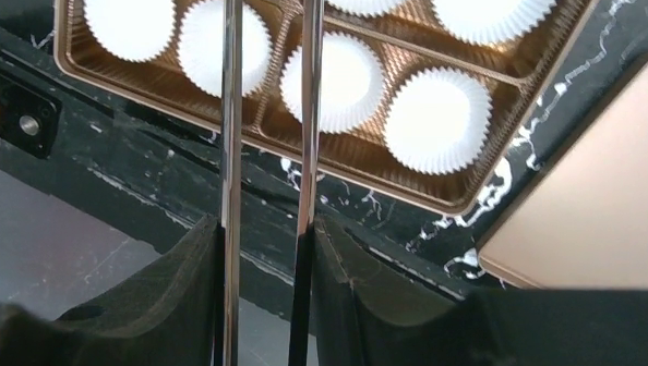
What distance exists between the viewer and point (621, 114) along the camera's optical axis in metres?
0.344

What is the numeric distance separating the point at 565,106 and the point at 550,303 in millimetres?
356

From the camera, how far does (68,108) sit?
41.8 centimetres

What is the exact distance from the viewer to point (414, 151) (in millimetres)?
350

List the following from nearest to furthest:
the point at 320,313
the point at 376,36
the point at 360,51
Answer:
the point at 320,313 < the point at 376,36 < the point at 360,51

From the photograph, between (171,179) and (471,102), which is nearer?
(471,102)

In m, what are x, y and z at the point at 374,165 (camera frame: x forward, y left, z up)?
(0.356, -0.036, 0.014)

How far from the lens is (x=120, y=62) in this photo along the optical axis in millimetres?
350

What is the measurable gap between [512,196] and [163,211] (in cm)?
31.3

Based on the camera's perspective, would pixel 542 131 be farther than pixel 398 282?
Yes

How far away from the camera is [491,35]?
304mm

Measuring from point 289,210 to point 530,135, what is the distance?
0.206 metres

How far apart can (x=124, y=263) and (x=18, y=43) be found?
0.804 ft

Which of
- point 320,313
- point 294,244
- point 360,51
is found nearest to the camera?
point 320,313

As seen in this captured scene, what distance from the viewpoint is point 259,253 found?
1.512ft

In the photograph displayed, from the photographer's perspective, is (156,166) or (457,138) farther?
(156,166)

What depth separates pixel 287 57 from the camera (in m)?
0.326

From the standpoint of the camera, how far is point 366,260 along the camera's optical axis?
10.3 centimetres

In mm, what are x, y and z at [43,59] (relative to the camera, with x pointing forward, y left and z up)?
(395, 253, 111)

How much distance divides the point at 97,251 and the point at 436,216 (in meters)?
0.354

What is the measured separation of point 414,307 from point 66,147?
45.4 cm

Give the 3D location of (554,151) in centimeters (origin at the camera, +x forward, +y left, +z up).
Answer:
(36.8, -16.9, 2.4)

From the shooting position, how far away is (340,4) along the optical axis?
0.995 ft
